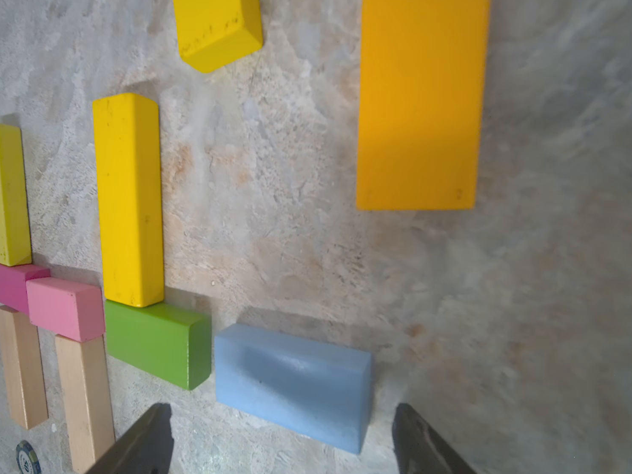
From the wrist camera view, how far is the blue block located at (291, 386) from the fingertips, in inches? Tell me briefly. 0.4 in.
Sideways distance, fingertips to the green block located at (156, 346), in inches? Tell me briefly. About 2.3 in to the left.
How far does the hand need to go straight ahead to be even with the green block located at (156, 346), in inches? Tell me briefly. Roughly 1.6 in ahead of the tips.
